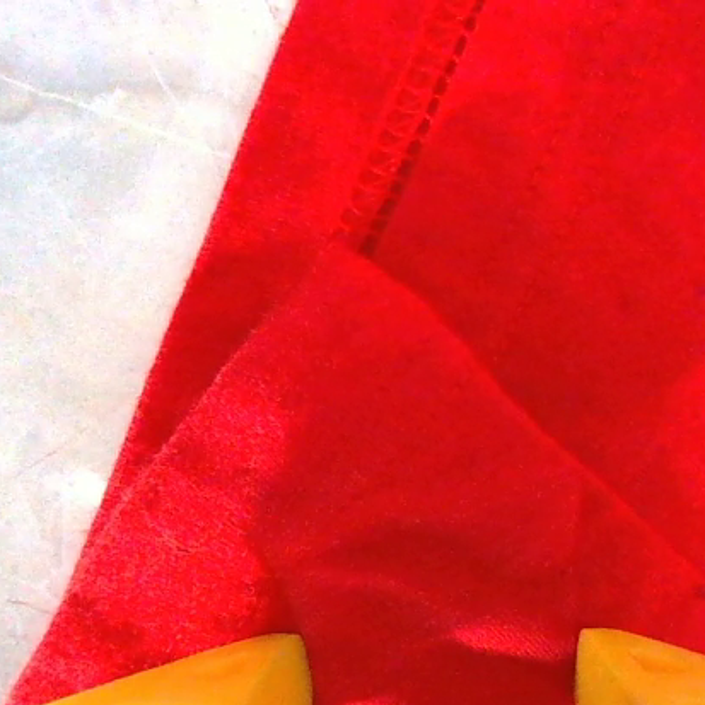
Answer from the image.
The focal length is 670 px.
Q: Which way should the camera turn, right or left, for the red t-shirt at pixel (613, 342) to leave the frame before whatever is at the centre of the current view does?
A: Left.
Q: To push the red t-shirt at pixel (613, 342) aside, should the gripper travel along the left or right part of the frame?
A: Right.
